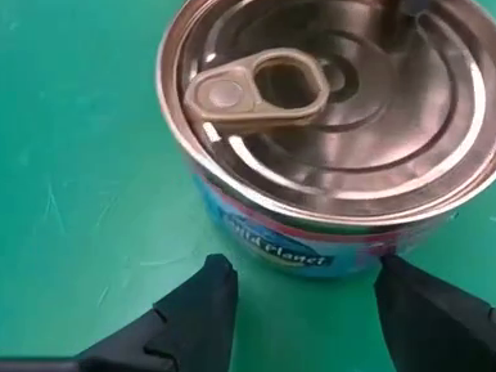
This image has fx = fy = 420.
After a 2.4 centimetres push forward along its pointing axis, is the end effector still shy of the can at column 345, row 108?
No.
